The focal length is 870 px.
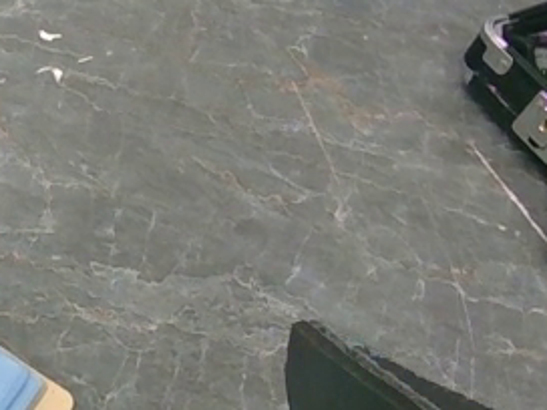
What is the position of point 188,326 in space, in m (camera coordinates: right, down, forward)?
(-0.034, 0.048, 0.345)

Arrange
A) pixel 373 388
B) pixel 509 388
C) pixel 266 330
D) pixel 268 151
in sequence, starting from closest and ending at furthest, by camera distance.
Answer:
pixel 373 388 < pixel 266 330 < pixel 509 388 < pixel 268 151

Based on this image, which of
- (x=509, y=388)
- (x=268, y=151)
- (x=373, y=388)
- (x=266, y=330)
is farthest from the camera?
(x=268, y=151)

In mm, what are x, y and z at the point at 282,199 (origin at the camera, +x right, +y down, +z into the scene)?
(2, -2, 399)

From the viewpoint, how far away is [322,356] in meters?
0.138

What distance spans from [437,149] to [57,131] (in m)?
0.182

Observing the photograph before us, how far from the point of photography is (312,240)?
391 mm

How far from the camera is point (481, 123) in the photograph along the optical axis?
0.468 m

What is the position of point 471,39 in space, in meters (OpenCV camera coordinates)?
(0.099, -0.087, 0.504)

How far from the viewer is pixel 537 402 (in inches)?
14.94

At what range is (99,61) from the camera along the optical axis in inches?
16.25

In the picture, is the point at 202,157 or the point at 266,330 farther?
the point at 202,157

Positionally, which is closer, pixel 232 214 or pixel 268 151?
pixel 232 214

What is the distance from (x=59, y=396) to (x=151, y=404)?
3.5 cm

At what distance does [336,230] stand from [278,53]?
0.105 metres

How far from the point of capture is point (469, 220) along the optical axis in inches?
16.79

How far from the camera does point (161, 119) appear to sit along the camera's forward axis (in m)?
0.404

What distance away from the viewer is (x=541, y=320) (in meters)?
0.405

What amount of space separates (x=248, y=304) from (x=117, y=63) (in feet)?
0.450

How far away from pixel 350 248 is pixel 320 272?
0.068 feet

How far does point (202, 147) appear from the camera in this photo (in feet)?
1.317

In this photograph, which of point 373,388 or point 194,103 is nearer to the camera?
point 373,388

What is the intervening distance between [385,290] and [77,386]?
0.141 metres
